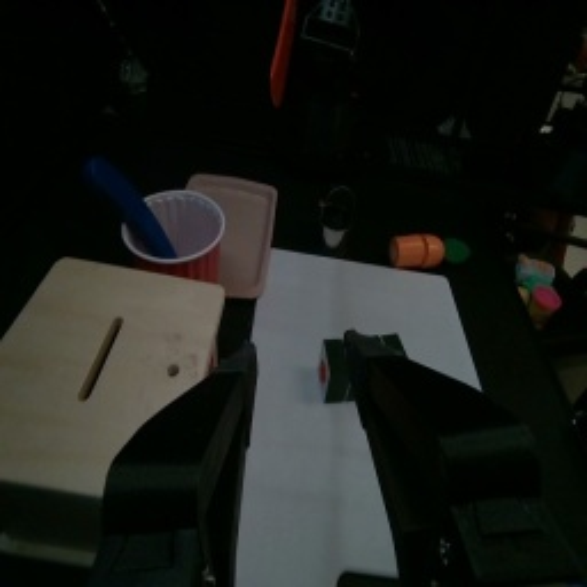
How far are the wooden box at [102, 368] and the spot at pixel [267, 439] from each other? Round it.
approximately 16 cm
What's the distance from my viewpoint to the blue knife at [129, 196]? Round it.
approximately 34 cm
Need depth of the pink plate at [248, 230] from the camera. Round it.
approximately 56 cm
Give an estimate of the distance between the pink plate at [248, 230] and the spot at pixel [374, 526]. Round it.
approximately 36 cm
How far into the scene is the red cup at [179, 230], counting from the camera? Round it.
approximately 41 cm
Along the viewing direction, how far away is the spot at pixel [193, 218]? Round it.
approximately 40 cm
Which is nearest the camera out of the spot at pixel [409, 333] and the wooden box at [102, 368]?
the wooden box at [102, 368]
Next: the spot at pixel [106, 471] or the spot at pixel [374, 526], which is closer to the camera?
the spot at pixel [106, 471]
